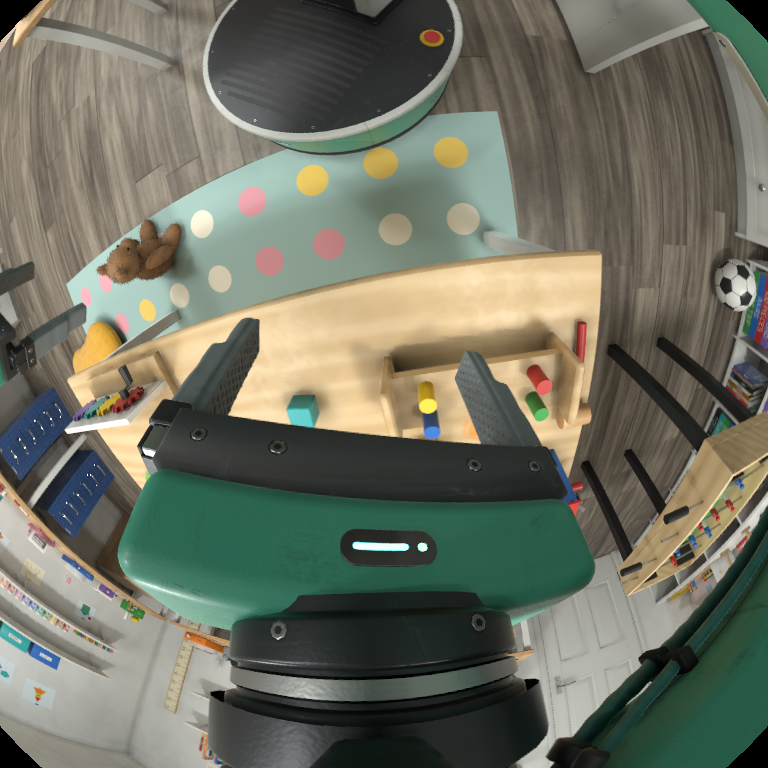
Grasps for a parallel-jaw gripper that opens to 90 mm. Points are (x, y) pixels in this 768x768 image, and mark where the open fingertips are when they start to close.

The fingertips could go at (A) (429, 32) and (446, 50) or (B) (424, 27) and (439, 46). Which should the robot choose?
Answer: B

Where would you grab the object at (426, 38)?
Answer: [[417, 32], [445, 43]]

